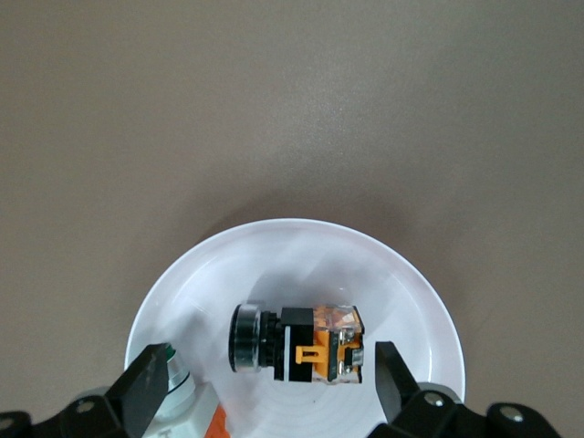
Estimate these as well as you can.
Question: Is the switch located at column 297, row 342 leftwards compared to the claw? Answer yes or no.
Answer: no

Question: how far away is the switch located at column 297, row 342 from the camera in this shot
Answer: around 175 millimetres

